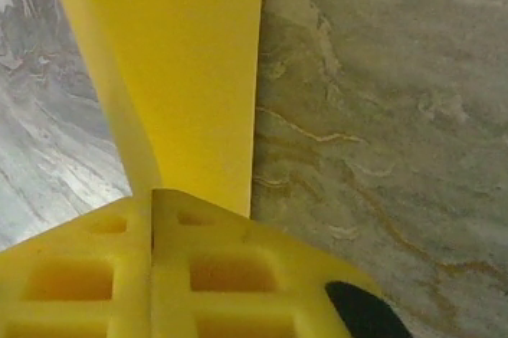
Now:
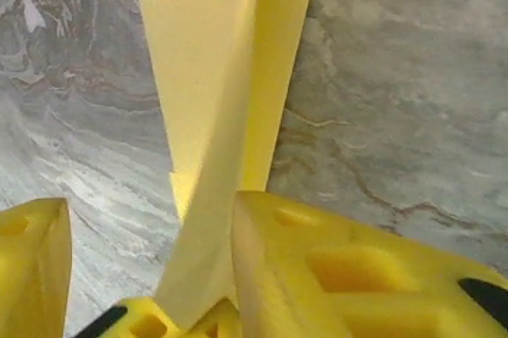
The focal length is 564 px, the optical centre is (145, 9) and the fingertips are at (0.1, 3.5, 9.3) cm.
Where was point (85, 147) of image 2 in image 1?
[72, 142]
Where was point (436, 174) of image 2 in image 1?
[498, 225]
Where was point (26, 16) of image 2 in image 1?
out of view
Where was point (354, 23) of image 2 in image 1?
out of view
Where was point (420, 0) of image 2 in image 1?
out of view
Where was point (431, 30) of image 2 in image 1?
[481, 8]
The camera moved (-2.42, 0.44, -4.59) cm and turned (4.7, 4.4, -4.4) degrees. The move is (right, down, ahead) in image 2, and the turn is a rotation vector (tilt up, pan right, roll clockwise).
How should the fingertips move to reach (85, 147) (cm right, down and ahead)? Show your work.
In image 1: (72, 142)
Lens distortion: small
Without the rotation = (72, 142) rotated by (-4.7, -4.4, 4.4) degrees = (13, 186)
Parallax in x = 13 - 85 = -72 px
Pixels from centre = 13 - 145 = -132 px
Depth = (focal length * move right - pixels from centre * move ahead) / parallax = (564 * (-2.42) - (-132) * (-4.59)) / (-72) = (-1364.88 - 605.88) / (-72) = -1970.76 / (-72) = 27.4 cm
Right of the camera = (x - centre x) * depth / focal length = (85 - 145) * 27.4 / 564 = -2.9 cm
Down from the camera = (y - centre y) * depth / focal length = (147 - 9) * 27.4 / 564 = 6.7 cm
Offset = (right, down, depth) - fingertips = (-2.9, 6.7, 27.4) - (0.1, 3.5, 9.3) = (-3.0, 3.2, 18.1) cm
Between the fingers? no
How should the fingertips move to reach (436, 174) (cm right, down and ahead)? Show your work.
In image 1: (498, 225)
Lens distortion: small
Without the rotation = (498, 225) rotated by (-4.7, -4.4, 4.4) degrees = (433, 294)
Parallax in y = 294 - 174 = 120 px
Pixels from centre = 294 - 9 = 285 px
Depth = (focal length * move down - pixels from centre * move ahead) / parallax = (564 * 0.44 - 285 * (-4.59)) / 120 = (248.16 - (-1308.15)) / 120 = 1556.31 / 120 = 13.0 cm
Right of the camera = (x - centre x) * depth / focal length = (436 - 145) * 13.0 / 564 = 6.7 cm
Down from the camera = (y - centre y) * depth / focal length = (174 - 9) * 13.0 / 564 = 3.8 cm
Offset = (right, down, depth) - fingertips = (6.7, 3.8, 13.0) - (0.1, 3.5, 9.3) = (6.6, 0.3, 3.7) cm
Between the fingers? no
